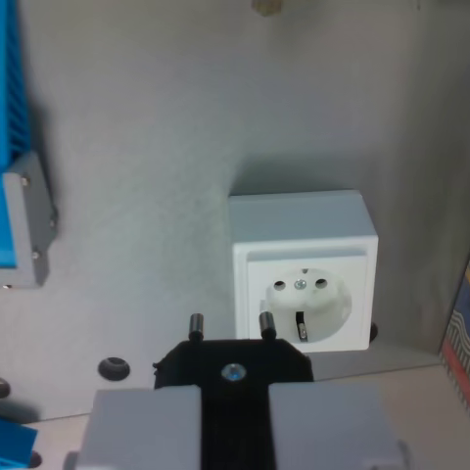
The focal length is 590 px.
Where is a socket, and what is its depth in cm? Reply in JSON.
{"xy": [304, 249], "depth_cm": 25.0}
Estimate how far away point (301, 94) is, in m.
0.262
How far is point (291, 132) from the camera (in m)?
0.271
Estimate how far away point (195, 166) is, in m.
0.279
